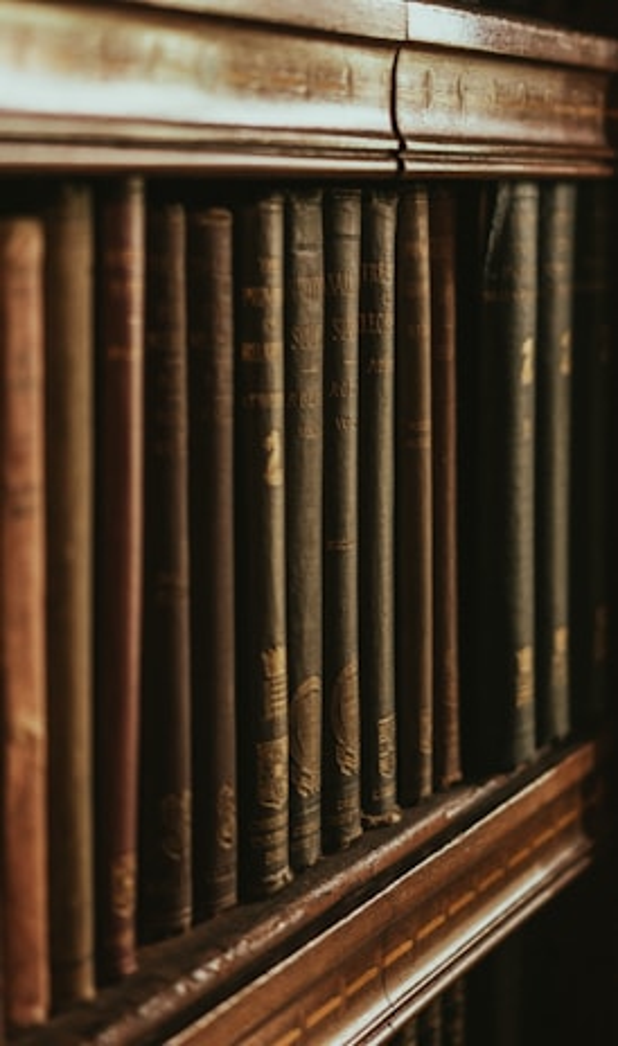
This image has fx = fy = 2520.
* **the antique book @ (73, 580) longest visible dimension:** 22.5 cm
